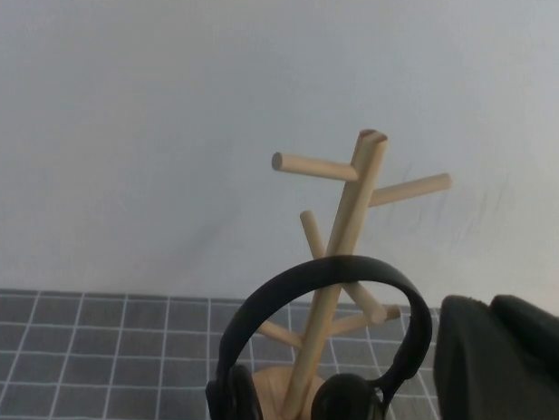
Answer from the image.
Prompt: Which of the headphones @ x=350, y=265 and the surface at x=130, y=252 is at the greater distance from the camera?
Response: the surface at x=130, y=252

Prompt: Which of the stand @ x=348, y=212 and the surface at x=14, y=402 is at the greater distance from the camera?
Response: the surface at x=14, y=402

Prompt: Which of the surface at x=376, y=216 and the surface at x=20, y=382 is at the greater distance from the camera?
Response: the surface at x=376, y=216

